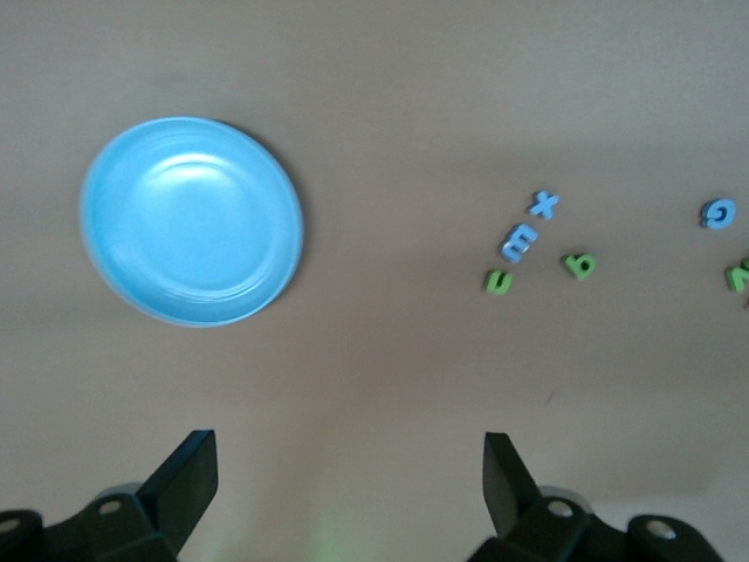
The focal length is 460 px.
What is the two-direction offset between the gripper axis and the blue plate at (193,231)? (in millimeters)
Left 172 mm and up 91 mm

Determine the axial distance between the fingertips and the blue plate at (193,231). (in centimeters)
28.9 cm

